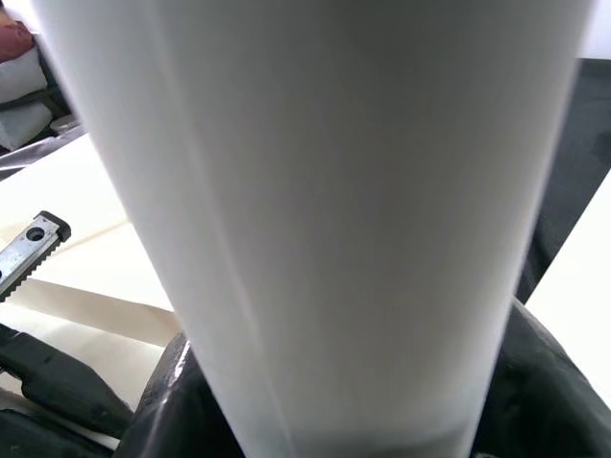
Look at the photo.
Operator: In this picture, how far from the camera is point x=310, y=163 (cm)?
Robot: 4.2 cm
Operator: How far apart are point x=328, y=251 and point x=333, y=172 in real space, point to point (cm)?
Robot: 1.1 cm
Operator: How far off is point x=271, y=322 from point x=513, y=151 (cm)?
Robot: 3.9 cm
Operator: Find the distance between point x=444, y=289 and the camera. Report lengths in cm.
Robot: 5.3 cm
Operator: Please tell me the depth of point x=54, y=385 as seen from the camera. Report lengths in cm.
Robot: 13.8 cm
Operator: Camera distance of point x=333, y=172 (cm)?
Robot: 4.3 cm
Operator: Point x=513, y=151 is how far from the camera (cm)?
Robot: 4.7 cm
